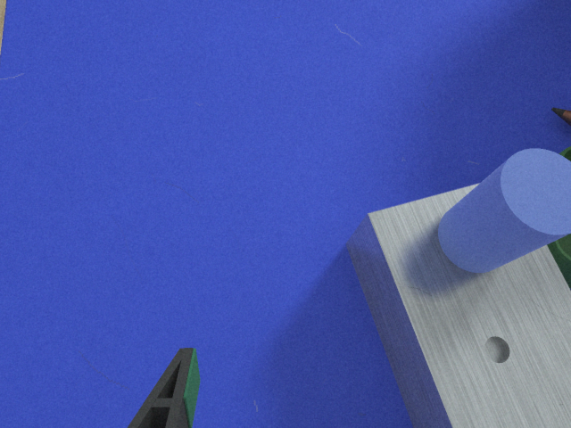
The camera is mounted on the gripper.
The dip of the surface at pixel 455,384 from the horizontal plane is 0°.
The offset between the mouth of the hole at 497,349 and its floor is 4 mm.
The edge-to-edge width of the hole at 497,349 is 11 mm.
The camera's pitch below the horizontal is 68°.
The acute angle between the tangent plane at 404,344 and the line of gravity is 0°.
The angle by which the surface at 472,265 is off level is 90°.
